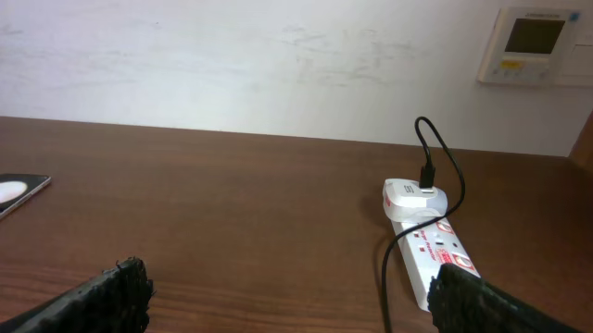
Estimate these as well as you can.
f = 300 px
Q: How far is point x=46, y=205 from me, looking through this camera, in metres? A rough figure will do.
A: About 0.39 m from the camera.
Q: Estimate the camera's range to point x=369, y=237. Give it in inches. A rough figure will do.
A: Approximately 15 in.
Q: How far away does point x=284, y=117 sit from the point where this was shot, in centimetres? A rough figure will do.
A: It's roughly 61 cm from the lens.
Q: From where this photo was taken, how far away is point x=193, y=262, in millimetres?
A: Roughly 318 mm from the viewpoint.
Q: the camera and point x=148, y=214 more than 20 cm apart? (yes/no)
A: yes
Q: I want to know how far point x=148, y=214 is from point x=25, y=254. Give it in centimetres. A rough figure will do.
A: I'd say 12 cm.
